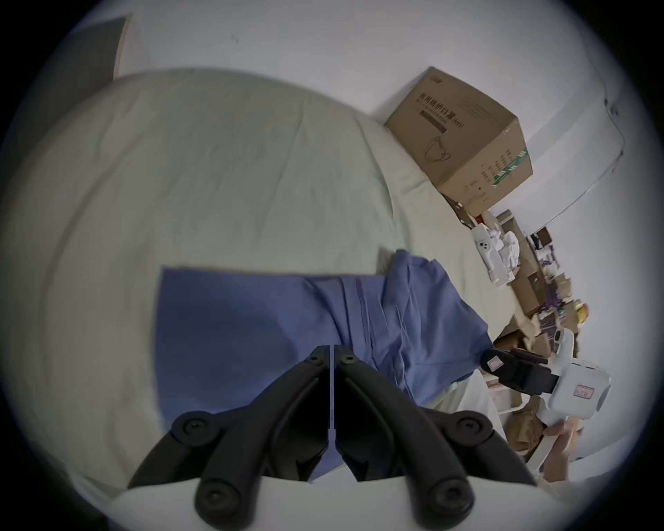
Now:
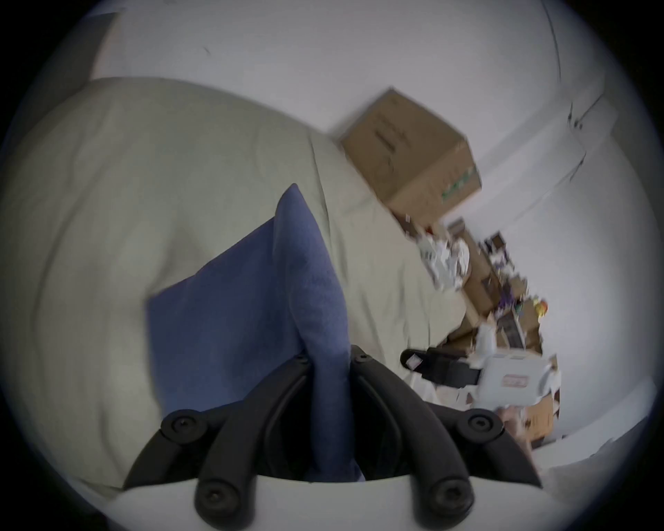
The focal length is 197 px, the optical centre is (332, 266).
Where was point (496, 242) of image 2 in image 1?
[542, 237]
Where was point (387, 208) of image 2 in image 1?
[440, 193]
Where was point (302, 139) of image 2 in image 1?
[348, 119]
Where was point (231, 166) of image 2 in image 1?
[278, 136]
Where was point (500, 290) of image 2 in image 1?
[546, 289]
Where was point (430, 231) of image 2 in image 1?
[481, 220]
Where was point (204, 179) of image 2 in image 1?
[249, 147]
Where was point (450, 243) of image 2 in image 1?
[501, 234]
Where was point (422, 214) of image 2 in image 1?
[473, 202]
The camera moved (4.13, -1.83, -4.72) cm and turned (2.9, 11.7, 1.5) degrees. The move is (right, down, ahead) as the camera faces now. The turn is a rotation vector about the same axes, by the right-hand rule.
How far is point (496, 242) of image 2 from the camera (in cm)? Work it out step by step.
In image 1: (542, 237)
Lens distortion: too large to triangulate
Depth by eye ~ 216.1 cm
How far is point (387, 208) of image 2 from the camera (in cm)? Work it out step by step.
In image 1: (440, 193)
Lens distortion: too large to triangulate
Depth by eye ~ 87.0 cm
